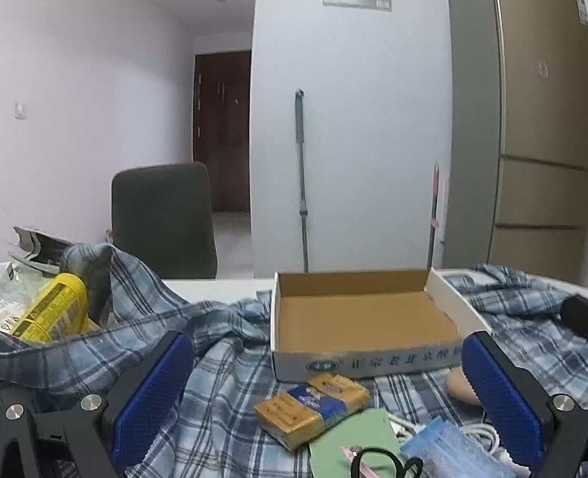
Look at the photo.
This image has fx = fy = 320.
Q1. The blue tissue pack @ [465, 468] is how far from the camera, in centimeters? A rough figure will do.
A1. 15 centimeters.

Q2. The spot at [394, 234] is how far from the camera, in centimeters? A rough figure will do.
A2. 153 centimeters.

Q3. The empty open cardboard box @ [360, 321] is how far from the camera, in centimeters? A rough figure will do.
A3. 41 centimeters.

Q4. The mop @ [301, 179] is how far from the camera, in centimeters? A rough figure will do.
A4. 147 centimeters.

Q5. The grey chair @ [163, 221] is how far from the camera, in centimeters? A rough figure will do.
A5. 105 centimeters.

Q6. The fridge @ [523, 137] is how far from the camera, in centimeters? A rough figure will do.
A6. 89 centimeters.

